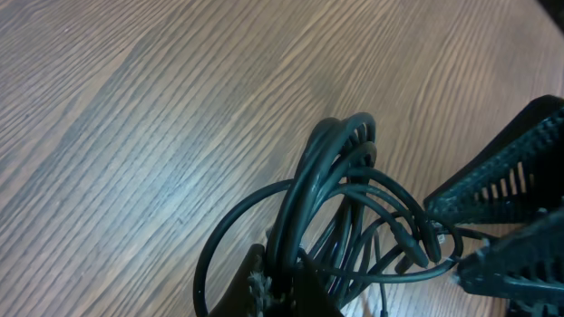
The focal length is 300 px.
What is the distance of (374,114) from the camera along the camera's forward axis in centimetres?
34.7

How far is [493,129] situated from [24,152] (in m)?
0.525

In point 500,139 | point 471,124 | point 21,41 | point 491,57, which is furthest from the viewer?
point 491,57

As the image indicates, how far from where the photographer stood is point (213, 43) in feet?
1.029

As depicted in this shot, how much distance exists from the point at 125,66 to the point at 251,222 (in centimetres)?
19.1

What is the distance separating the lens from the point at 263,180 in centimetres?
28.8

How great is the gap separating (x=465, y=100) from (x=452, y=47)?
8.4 cm

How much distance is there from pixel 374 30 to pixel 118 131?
330 mm

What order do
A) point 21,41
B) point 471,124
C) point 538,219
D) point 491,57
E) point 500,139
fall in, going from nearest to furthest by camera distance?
point 538,219 < point 500,139 < point 21,41 < point 471,124 < point 491,57

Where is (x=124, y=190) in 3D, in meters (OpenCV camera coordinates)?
(-0.134, 0.027, 0.251)

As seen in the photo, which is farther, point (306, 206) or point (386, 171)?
point (386, 171)

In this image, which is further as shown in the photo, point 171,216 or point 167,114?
point 167,114

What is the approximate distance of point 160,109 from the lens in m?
0.279

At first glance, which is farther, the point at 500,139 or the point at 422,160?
the point at 422,160

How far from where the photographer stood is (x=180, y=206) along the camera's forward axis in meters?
0.260

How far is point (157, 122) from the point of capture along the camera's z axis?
0.900 ft

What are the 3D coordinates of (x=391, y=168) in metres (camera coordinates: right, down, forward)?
(0.124, 0.012, 0.333)

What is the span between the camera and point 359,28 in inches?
14.95

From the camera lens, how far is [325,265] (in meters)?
0.133

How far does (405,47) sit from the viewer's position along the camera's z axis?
1.292ft

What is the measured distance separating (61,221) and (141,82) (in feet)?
0.451

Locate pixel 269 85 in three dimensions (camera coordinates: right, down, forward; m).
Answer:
(-0.013, -0.079, 0.319)

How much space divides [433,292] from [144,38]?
0.395 m
